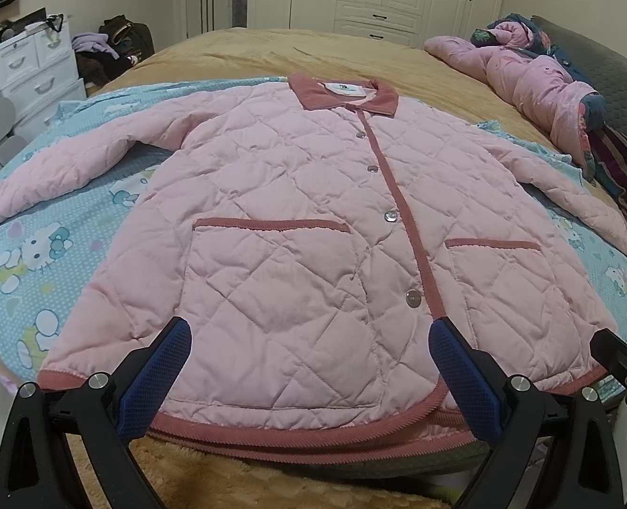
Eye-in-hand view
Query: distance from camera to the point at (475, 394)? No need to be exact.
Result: approximately 7 cm
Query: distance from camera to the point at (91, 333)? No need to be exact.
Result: approximately 16 cm
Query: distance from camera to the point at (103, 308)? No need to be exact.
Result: approximately 18 cm
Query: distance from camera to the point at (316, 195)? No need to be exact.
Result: approximately 31 cm
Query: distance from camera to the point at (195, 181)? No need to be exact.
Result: approximately 30 cm
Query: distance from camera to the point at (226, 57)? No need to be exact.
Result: approximately 79 cm
